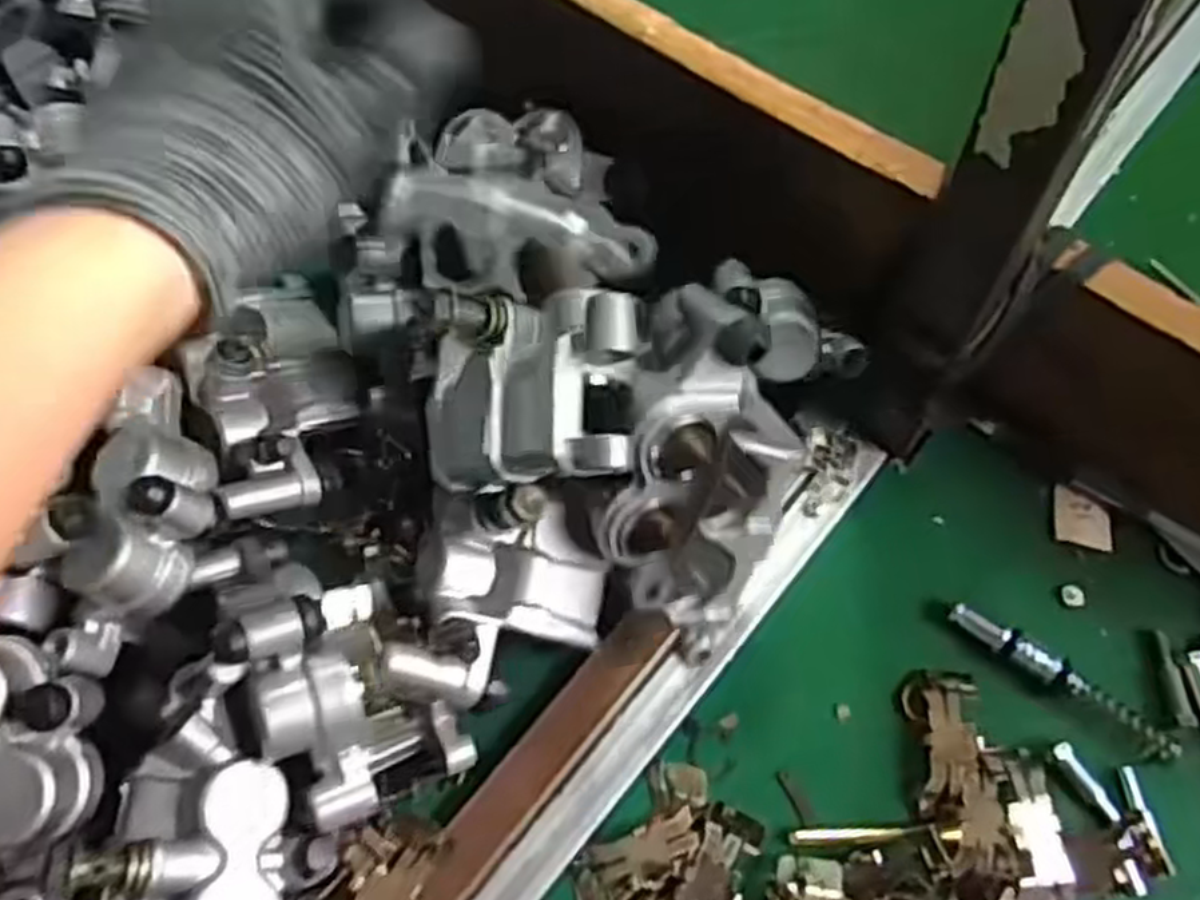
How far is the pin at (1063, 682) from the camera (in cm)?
36.5
